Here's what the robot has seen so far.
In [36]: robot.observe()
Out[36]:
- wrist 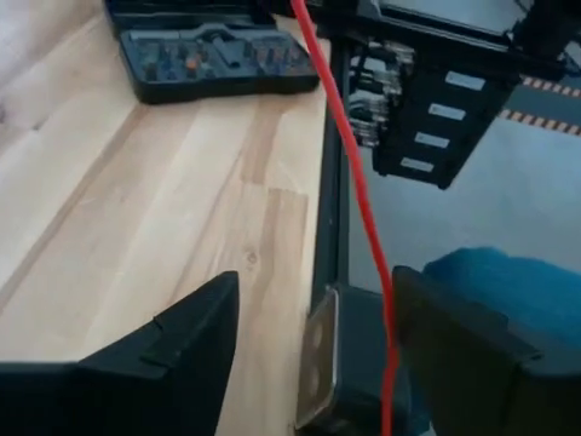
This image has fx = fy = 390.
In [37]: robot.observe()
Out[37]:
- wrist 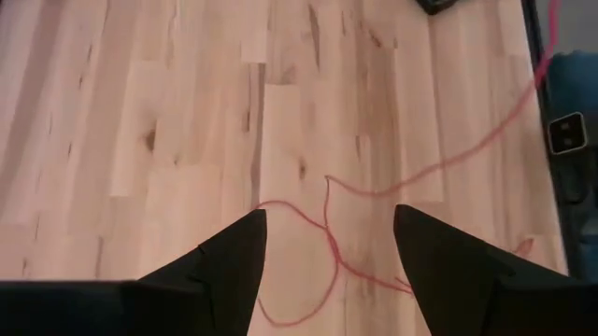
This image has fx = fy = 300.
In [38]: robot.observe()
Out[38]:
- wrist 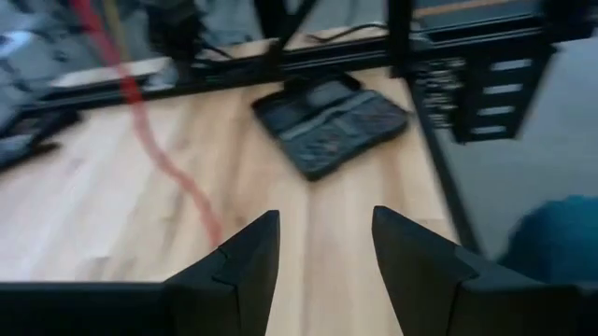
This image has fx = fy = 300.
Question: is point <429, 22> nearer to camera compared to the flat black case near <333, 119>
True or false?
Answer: false

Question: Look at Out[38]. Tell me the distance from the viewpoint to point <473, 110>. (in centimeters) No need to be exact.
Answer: 53cm

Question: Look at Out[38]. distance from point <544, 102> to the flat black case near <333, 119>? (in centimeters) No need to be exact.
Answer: 151cm

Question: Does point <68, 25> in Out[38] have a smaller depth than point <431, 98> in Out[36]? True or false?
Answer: false

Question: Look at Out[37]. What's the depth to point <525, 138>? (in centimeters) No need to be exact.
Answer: 39cm

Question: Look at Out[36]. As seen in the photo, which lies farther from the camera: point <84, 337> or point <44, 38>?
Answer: point <44, 38>

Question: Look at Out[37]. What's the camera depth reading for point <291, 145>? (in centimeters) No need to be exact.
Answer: 38cm

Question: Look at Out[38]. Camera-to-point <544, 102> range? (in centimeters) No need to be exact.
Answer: 140cm

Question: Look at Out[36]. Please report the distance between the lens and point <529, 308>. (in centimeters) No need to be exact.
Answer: 36cm

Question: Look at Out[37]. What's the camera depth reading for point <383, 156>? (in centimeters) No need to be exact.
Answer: 38cm

